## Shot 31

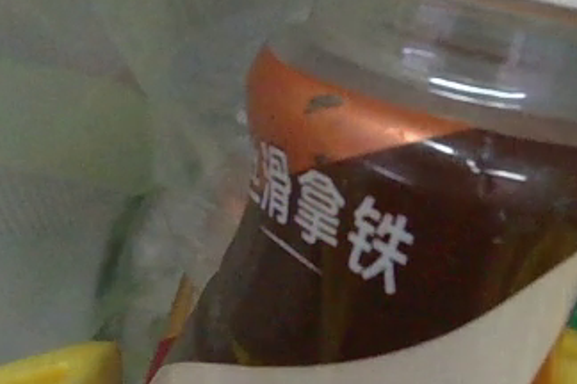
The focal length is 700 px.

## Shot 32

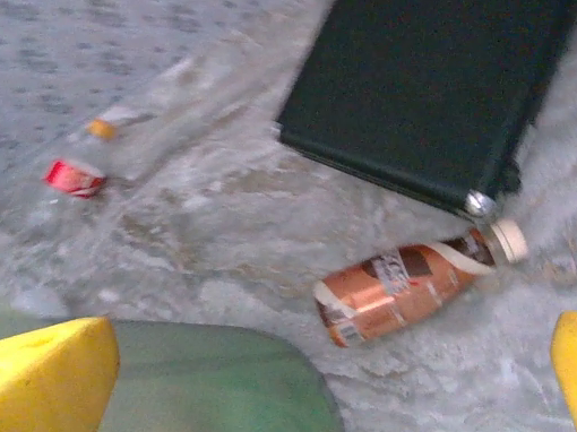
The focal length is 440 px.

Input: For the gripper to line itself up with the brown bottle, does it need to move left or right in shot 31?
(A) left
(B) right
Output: (B) right
